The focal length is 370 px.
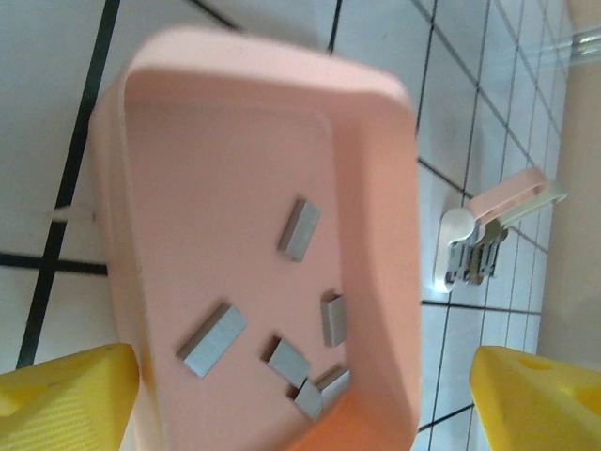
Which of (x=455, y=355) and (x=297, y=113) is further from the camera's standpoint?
(x=455, y=355)

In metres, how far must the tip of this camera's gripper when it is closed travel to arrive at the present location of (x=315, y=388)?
0.109

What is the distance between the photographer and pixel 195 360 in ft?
0.453

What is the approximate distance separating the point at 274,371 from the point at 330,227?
0.076 metres

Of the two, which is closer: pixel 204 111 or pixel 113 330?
pixel 113 330

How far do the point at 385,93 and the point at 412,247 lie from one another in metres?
0.074

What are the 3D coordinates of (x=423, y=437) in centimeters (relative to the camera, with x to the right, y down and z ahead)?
(10.2, 17.1, 30.1)

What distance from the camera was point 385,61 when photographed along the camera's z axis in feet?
0.746

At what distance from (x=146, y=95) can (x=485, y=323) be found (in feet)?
1.310

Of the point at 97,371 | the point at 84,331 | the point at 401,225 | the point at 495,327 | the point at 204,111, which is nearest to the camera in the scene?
the point at 97,371

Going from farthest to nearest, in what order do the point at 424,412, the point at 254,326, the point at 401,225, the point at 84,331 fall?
the point at 424,412, the point at 401,225, the point at 254,326, the point at 84,331

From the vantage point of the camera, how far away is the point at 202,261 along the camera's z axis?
142 millimetres

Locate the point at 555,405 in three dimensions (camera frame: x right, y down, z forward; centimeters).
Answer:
(4.5, 3.1, 6.4)

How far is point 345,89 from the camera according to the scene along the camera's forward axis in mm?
166

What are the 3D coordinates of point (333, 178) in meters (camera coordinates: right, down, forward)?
(0.018, -0.025, 0.195)

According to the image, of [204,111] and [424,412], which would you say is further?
[424,412]

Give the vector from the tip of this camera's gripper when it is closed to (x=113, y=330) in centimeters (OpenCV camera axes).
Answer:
(-6.1, -0.1, 2.4)

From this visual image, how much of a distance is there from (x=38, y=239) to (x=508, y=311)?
0.500m

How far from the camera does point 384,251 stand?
0.631 feet

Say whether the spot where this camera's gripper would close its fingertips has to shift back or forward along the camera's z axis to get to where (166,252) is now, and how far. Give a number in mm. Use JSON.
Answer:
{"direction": "forward", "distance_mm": 37}

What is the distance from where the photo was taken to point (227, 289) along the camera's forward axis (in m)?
0.151

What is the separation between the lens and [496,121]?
382 millimetres

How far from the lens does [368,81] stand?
0.158 m

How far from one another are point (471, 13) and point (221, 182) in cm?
30.2

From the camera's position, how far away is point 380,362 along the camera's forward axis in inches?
7.95

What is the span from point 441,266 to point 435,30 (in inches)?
7.00

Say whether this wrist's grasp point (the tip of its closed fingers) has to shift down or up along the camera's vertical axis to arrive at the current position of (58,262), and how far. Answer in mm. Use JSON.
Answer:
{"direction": "up", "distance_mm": 24}
